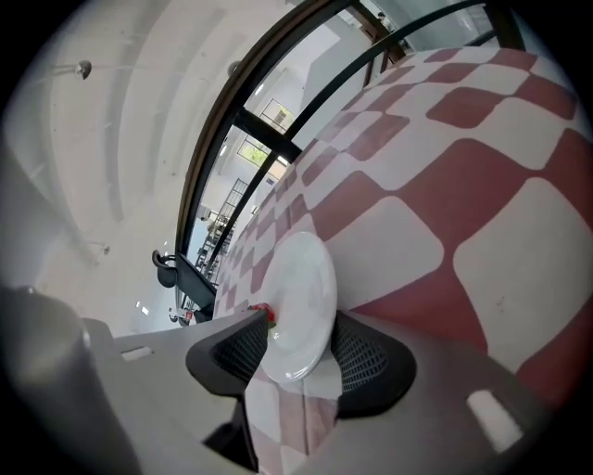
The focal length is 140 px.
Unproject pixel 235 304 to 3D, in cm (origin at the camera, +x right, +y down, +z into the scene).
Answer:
(-14.3, 15.1, 29.5)

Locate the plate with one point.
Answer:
(302,297)

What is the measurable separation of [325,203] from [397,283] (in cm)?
12.5

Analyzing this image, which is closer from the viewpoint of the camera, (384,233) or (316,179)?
(384,233)

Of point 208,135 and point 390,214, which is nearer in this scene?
point 390,214

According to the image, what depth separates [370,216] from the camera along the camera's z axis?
0.115m

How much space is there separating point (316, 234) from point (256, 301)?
15.4cm

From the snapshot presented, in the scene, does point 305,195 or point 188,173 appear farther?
point 188,173

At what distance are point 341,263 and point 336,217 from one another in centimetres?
5.4

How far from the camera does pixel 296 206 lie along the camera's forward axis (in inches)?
9.46

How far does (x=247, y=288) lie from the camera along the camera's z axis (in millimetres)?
272

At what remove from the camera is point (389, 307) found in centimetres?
7.6

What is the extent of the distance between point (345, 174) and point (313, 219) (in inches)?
2.79

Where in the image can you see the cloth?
(482, 166)

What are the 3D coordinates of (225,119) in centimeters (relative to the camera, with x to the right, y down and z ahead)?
(-20.6, -34.7, 30.4)

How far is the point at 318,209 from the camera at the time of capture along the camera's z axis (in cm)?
18.3

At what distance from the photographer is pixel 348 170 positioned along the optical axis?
0.533 feet

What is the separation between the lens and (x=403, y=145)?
0.106 meters

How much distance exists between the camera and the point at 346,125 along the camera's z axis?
0.692 ft
